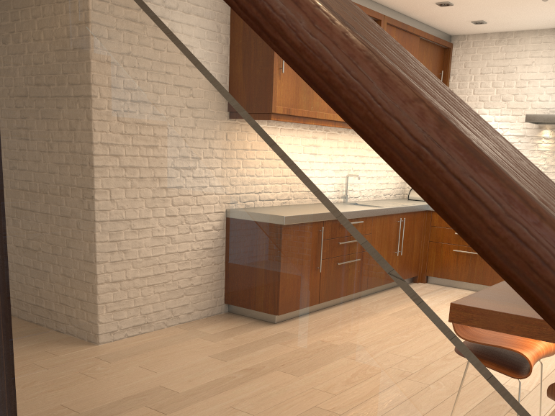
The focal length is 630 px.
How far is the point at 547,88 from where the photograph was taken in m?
6.98

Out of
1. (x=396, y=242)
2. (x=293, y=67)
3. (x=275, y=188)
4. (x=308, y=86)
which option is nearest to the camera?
(x=293, y=67)

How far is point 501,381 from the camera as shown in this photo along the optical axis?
13.2ft

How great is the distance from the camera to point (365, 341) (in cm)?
42

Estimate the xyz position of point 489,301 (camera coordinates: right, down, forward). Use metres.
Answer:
(0.78, 0.34, 2.26)

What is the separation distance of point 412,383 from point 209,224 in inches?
8.1

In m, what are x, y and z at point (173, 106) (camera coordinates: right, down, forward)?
(-0.08, -0.08, 0.53)

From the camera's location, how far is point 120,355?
1.93 feet

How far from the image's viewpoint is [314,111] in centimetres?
551

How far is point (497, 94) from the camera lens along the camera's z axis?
7.31m

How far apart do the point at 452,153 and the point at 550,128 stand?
726 cm

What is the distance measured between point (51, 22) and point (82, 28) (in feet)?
0.15

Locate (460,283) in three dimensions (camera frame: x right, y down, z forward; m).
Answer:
(2.07, 0.86, 7.03)

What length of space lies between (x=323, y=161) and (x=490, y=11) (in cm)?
211

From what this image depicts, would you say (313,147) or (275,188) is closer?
(275,188)

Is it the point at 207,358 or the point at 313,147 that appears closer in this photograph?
the point at 207,358

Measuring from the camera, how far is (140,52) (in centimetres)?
55

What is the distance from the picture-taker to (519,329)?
6.79ft

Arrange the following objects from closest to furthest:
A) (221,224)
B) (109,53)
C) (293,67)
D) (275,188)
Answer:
(293,67) → (275,188) → (221,224) → (109,53)

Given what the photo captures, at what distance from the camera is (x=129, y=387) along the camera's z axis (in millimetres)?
584

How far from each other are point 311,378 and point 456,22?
7.02m

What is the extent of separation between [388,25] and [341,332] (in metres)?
6.36
